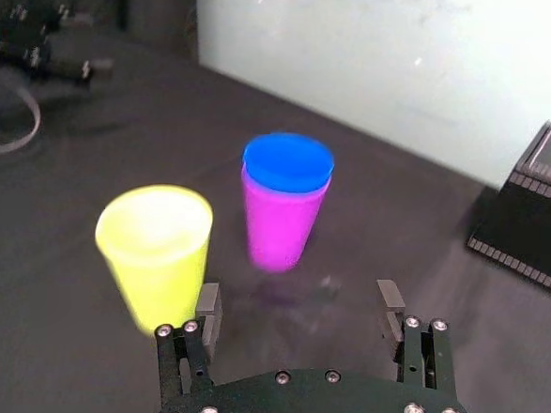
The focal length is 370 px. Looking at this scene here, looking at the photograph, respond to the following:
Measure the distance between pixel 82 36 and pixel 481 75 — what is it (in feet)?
2.445

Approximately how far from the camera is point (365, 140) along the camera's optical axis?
0.500m

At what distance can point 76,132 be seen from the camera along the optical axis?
0.438 meters

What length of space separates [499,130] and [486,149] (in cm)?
4.2

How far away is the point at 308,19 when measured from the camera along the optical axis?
79.7 centimetres

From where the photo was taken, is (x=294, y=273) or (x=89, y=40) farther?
(x=89, y=40)

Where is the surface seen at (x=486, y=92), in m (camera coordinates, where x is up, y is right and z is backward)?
(0.195, 0.361, -0.633)

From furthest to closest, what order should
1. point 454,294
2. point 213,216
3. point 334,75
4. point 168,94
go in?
point 334,75, point 168,94, point 213,216, point 454,294

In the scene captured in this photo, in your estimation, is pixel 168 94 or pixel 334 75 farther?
pixel 334 75

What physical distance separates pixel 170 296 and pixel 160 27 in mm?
830

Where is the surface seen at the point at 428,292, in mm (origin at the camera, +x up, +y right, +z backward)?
(-70, 125, -301)

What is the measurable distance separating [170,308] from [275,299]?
0.086 m

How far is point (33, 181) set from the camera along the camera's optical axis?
35.8 cm

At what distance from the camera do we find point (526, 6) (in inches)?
21.86

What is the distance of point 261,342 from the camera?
0.249 m

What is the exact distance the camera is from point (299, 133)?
49.7cm

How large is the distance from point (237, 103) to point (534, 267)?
0.422 meters

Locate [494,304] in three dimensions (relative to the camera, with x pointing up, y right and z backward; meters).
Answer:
(-0.080, 0.178, -0.297)

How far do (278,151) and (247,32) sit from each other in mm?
757

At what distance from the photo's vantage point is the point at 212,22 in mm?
981

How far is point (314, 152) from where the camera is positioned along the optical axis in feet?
0.894

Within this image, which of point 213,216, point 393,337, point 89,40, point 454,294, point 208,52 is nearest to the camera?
point 393,337

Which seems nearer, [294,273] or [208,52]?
[294,273]
